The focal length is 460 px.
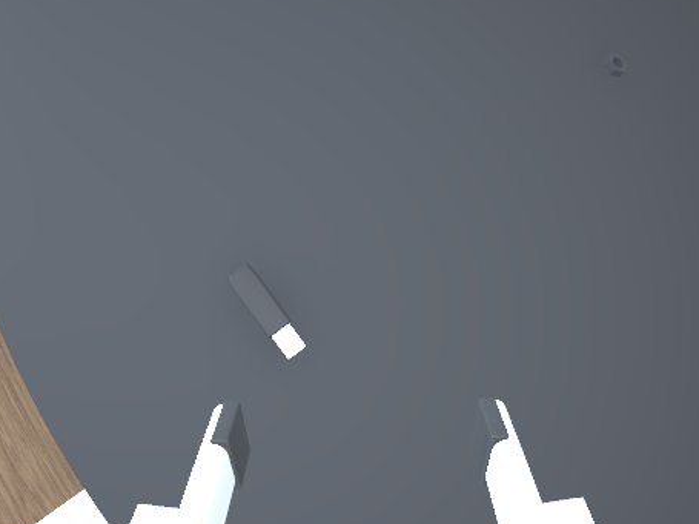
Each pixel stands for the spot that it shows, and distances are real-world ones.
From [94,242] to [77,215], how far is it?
0.02 metres

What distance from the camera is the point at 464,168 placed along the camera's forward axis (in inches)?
10.70

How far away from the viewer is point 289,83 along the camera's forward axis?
26.9cm

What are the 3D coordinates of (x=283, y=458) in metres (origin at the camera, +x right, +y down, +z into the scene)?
(-0.037, 0.108, 0.233)

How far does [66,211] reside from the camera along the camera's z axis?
0.24 metres

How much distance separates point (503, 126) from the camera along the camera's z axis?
0.919ft

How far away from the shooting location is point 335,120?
0.878ft

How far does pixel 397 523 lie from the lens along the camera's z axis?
0.765ft

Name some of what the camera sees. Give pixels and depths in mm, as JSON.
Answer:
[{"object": "plug", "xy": [266, 309], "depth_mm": 234}]

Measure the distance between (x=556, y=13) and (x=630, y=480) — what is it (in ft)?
1.18

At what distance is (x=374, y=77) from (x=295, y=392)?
0.20m

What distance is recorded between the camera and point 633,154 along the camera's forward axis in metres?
0.29

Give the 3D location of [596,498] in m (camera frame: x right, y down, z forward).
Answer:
(0.169, 0.157, 0.248)

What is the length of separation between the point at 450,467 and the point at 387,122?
21.0 cm

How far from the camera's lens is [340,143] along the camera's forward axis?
26.5 cm
